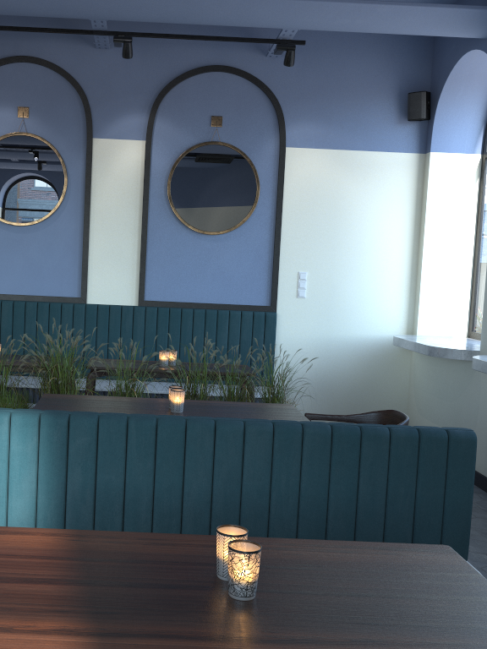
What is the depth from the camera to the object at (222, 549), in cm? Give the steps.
Opposite edges: (227, 524), (227, 581)
True span across the line of sight: about 14.1 cm
Span in the image = 581 - 524 = 57 px
Focal length: about 750 px
Depth = focal length * true span / span in the image = 750 * 14.1 / 57 = 185.5 cm
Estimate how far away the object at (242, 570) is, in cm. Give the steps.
Opposite edges: (244, 540), (240, 600)
True span across the line of sight: about 14.1 cm
Span in the image = sqrt((244 - 240)^2 + (600 - 540)^2) = 60 px
Depth = focal length * true span / span in the image = 750 * 14.1 / 60 = 176.2 cm
